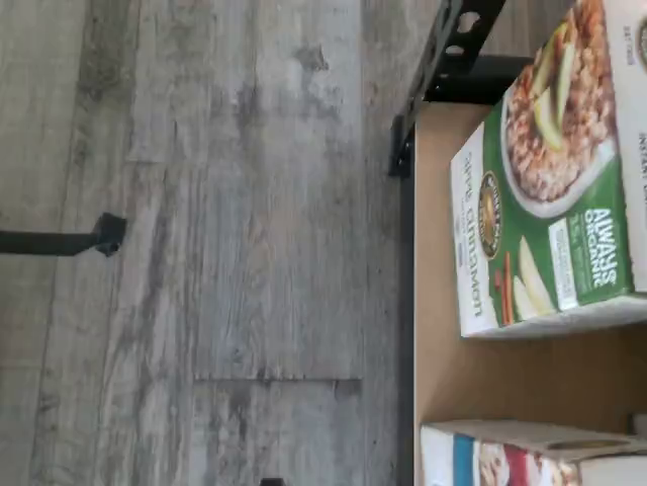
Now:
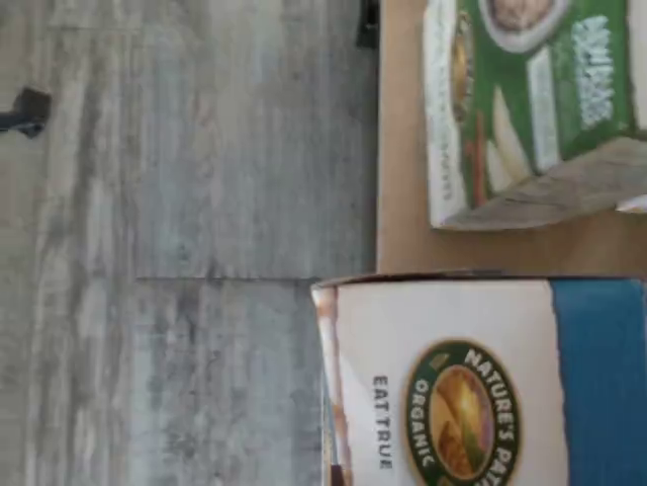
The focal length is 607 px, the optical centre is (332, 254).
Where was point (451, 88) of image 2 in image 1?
[479, 227]
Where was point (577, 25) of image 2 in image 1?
[588, 212]
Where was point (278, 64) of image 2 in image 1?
[321, 191]
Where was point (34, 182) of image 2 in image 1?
[109, 293]
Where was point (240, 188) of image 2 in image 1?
[287, 298]
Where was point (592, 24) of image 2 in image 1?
[600, 213]
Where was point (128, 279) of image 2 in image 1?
[188, 381]
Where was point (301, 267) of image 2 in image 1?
[341, 368]
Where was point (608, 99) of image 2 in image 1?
[612, 268]
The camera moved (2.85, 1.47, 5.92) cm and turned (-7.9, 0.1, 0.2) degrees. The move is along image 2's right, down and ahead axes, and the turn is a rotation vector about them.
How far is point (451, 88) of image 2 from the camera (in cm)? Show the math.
Match in image 1: (479, 227)
Lens distortion: small
Without the rotation = (479, 227) rotated by (7.9, -0.1, -0.2) degrees = (480, 142)
Shift in y = 142 - 88 = 54 px
Pixels from centre = 142 - 254 = -112 px
Depth = (focal length * move down - pixels from centre * move ahead) / shift = (607 * 1.47 - (-112) * 5.92) / 54 = (892.29 - (-663.04)) / 54 = 1555.33 / 54 = 28.8 cm
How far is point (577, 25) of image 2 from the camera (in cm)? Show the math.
Match in image 1: (588, 212)
Lens distortion: small
Without the rotation = (588, 212) rotated by (7.9, -0.1, -0.2) degrees = (591, 126)
Shift in y = 126 - 25 = 101 px
Pixels from centre = 126 - 254 = -128 px
Depth = (focal length * move down - pixels from centre * move ahead) / shift = (607 * 1.47 - (-128) * 5.92) / 101 = (892.29 - (-757.76)) / 101 = 1650.05 / 101 = 16.3 cm
